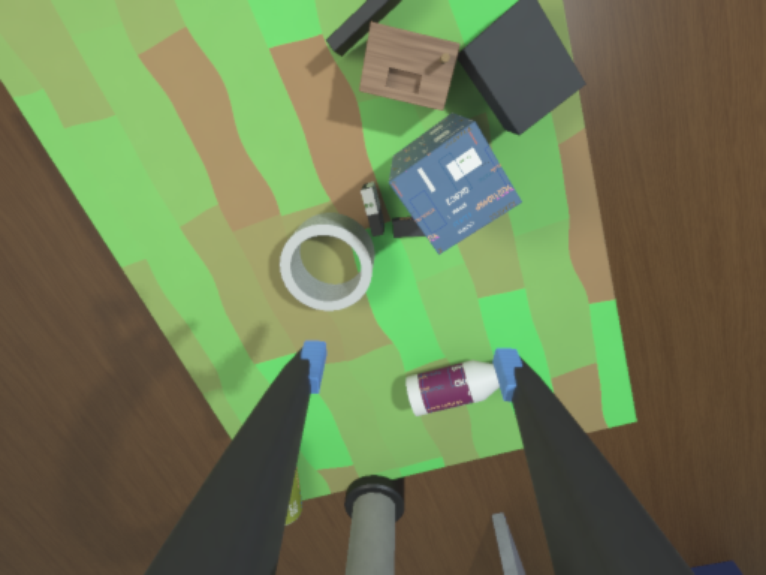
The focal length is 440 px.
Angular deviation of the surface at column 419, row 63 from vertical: 89 degrees
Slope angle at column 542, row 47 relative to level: 0 degrees
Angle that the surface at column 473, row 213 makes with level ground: 0 degrees
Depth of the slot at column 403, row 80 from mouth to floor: 0.4 inches
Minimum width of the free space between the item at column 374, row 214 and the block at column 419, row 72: 3.3 inches
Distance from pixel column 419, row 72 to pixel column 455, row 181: 4.4 inches
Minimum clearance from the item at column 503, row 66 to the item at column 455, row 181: 1.3 inches
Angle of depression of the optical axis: 66 degrees
